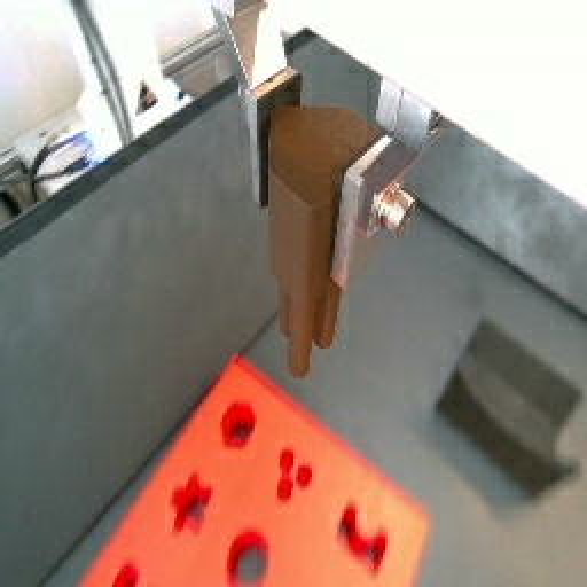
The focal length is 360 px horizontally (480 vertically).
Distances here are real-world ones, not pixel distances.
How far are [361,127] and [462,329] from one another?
1.361 feet

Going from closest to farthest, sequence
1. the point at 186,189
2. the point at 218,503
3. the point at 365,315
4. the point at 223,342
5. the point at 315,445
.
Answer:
1. the point at 218,503
2. the point at 315,445
3. the point at 186,189
4. the point at 223,342
5. the point at 365,315

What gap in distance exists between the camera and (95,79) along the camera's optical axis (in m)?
0.476

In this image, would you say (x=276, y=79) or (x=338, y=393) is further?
(x=338, y=393)

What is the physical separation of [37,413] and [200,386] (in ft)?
0.529

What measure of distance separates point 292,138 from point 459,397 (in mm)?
344

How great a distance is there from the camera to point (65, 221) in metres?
0.351

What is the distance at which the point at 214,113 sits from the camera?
43.1 cm

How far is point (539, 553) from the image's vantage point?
357 millimetres

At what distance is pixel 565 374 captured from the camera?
44.8cm

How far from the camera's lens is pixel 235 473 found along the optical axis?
13.58 inches

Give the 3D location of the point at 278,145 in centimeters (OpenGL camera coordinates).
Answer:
(-0.3, 3.9, -12.3)

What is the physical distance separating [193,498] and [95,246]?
0.216m

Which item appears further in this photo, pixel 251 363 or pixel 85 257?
pixel 251 363

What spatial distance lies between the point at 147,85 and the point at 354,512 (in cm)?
50.3

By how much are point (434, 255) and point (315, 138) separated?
467 mm

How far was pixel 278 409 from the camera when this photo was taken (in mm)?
375

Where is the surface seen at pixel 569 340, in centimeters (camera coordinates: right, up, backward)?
(37.5, -4.4, -47.1)

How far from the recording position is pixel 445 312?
49.2 centimetres

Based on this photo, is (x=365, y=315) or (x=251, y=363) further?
(x=365, y=315)

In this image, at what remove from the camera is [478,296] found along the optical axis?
50.4 cm

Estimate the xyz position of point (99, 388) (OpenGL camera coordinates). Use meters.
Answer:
(-0.192, -0.071, -0.367)

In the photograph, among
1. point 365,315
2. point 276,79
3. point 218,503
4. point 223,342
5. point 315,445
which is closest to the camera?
point 276,79
